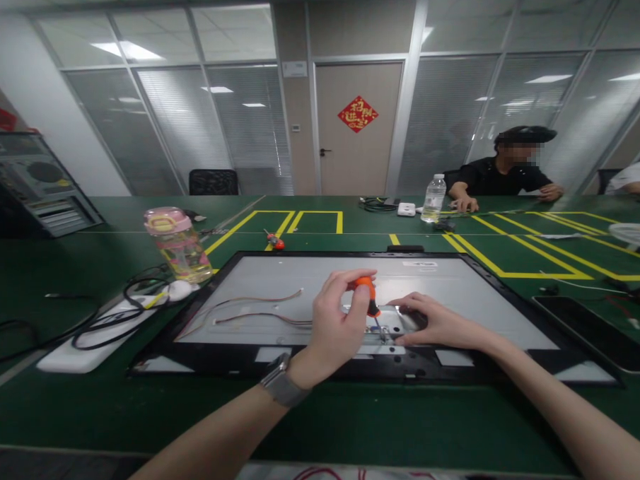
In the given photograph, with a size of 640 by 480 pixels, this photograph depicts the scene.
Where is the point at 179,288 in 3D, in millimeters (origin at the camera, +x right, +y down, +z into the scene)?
(-283, 130, 460)

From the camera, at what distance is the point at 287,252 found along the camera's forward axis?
2.010ft

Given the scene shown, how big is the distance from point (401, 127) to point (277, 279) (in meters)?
3.056

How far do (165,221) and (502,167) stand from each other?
181.0cm

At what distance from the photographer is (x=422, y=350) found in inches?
12.01

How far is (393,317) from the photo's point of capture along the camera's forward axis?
0.349m

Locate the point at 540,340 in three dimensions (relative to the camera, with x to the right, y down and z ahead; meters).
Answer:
(0.332, 0.200, 0.321)

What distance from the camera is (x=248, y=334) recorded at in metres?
0.356

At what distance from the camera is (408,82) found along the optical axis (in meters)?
2.200

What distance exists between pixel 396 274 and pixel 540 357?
0.263 meters

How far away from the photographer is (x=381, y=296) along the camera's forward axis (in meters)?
0.424

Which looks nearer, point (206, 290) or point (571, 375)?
point (571, 375)

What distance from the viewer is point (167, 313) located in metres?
0.415

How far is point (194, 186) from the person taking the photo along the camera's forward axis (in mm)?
1978

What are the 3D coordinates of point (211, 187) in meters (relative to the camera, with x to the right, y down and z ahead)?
(-0.969, -0.624, 1.976)

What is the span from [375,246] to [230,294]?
15.71 inches

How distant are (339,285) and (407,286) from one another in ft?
0.913

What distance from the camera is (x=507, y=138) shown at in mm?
1197

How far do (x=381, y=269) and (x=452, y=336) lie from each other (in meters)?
0.244
